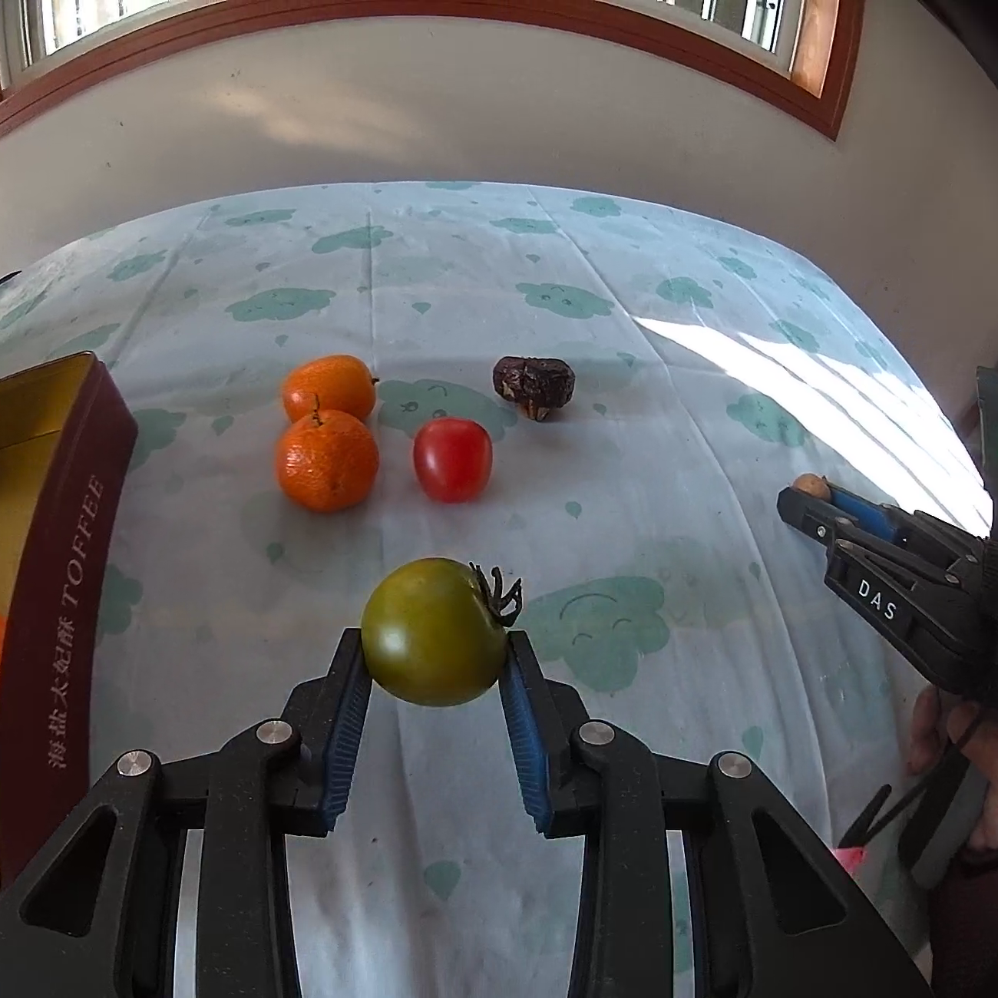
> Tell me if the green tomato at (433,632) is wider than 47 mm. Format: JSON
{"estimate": false}
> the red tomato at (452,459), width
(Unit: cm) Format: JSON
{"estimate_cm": 3.1}
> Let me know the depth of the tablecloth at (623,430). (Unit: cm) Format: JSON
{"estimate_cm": 22.0}
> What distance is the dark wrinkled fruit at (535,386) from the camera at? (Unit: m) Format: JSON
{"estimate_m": 0.199}
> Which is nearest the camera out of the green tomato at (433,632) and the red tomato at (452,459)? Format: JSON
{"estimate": "green tomato"}
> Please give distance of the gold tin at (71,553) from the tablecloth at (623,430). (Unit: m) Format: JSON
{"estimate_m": 0.254}
